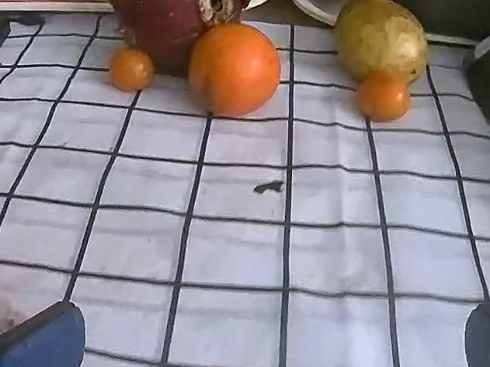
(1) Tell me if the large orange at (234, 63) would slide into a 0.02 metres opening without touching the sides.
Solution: no
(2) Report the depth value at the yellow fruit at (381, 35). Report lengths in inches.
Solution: 13.4 inches
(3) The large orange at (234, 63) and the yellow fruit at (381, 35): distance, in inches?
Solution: 3.7 inches
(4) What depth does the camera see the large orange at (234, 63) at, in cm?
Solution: 30.8 centimetres
